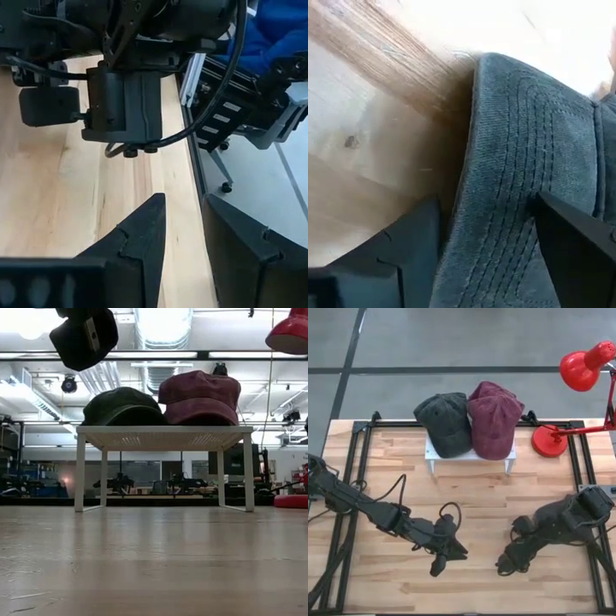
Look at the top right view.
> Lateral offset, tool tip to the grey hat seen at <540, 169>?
Right: 1.8 centimeters.
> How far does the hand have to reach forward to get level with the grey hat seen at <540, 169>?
0.7 centimeters.
